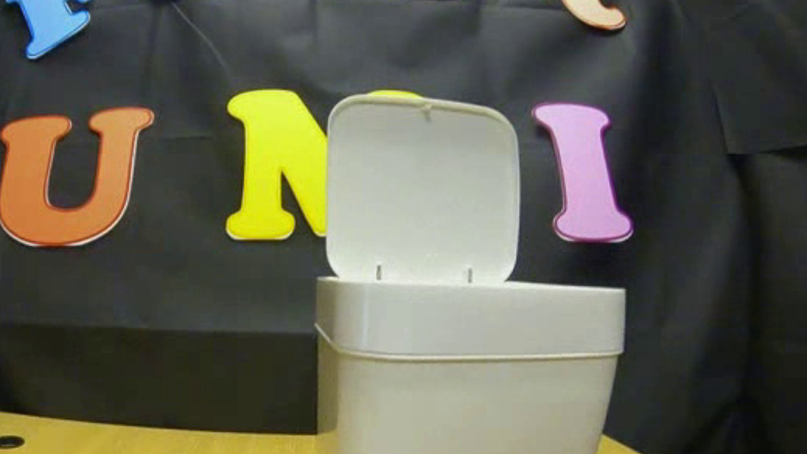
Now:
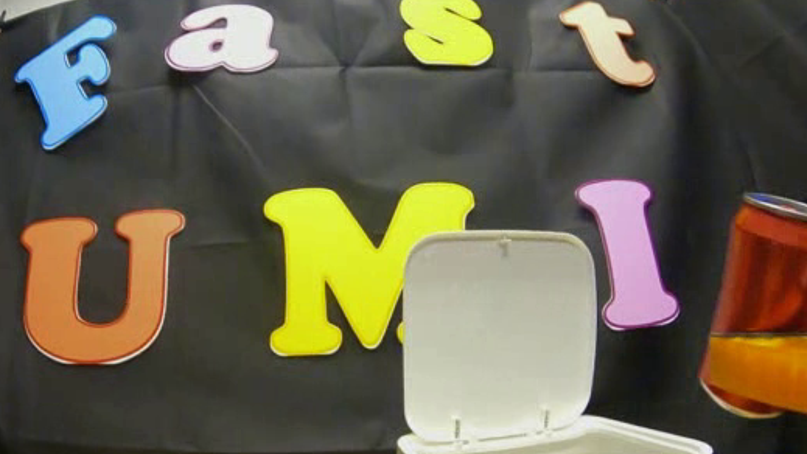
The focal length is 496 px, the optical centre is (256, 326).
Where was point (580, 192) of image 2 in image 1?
[537, 111]
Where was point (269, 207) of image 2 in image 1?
[233, 105]
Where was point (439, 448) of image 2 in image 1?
[357, 281]
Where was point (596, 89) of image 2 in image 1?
[563, 27]
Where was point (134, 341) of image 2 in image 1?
[98, 224]
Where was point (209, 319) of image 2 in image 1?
[170, 205]
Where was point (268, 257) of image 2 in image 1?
[229, 149]
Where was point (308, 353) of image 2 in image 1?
[262, 238]
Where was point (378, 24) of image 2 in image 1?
out of view
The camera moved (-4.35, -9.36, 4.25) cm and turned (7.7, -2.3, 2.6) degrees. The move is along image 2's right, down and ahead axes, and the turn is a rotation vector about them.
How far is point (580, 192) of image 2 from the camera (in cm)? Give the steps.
Same point in image 1: (537, 111)
Lens distortion: too large to triangulate
Estimated depth ≈ 67.6 cm
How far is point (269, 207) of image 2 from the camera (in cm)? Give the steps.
Same point in image 1: (233, 105)
Lens distortion: too large to triangulate
Estimated depth ≈ 76.8 cm
